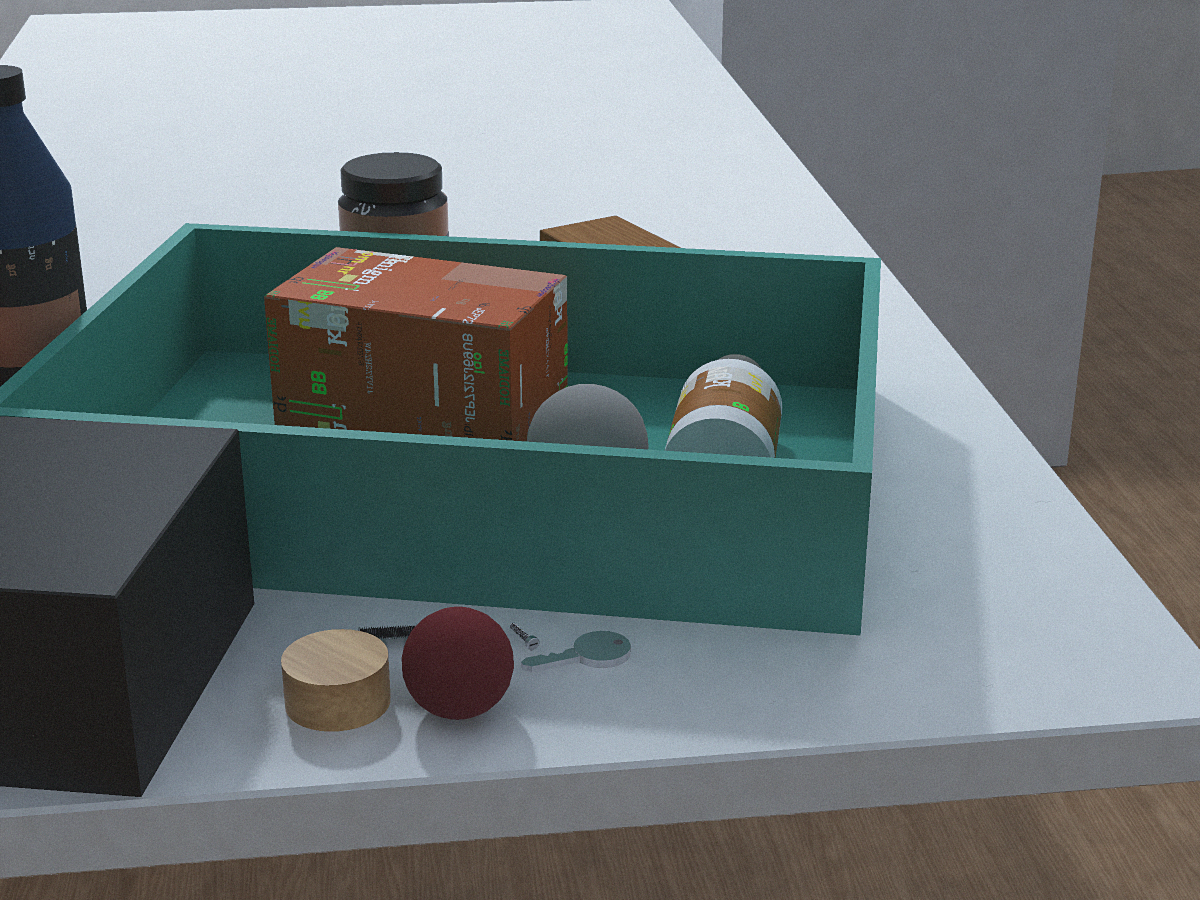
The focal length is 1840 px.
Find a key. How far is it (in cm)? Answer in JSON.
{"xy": [586, 652], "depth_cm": 74.4}
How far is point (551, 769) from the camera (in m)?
0.678
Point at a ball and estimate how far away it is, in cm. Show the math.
Position in the image: (457, 663)
Endpoints: (458, 607), (458, 719)
Apparent span = 719 - 607 = 112 px
True span: about 4.2 cm
Distance from the camera = focal length * true span / apparent span = 1840 * 4.2 / 112 = 69.0 cm
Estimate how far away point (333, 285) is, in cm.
92.3
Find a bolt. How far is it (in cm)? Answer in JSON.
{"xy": [528, 639], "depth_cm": 75.0}
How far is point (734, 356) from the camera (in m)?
0.924
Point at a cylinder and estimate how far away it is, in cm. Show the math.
Position in the image: (336, 680)
Endpoints: (283, 684), (389, 675)
Apparent span = sqrt((389 - 283)^2 + (684 - 675)^2) = 106 px
True span: about 4.0 cm
Distance from the camera = focal length * true span / apparent span = 1840 * 4.0 / 106 = 69.4 cm
